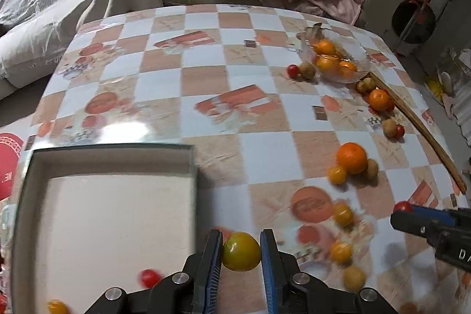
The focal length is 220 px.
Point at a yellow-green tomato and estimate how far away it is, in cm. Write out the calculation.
Pixel: (241, 252)
Edges: (241, 231), (241, 271)
Apparent span = 271 − 231 = 40 px
Real span ≈ 2.1 cm
Depth = focal length × real span ÷ apparent span = 220 × 2.1 ÷ 40 = 11.6 cm
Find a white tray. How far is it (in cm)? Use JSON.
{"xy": [110, 221], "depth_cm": 19.1}
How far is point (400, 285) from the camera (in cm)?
19.9
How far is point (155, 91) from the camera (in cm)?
26.4
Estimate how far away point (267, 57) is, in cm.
32.0
